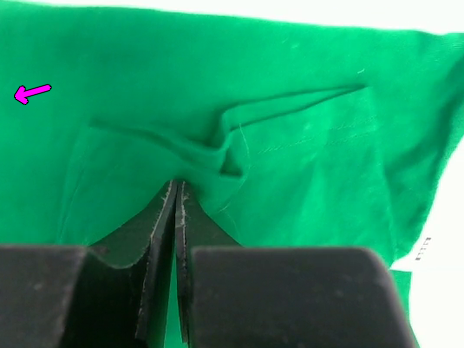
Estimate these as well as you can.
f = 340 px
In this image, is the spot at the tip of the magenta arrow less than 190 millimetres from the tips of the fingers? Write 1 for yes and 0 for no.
1
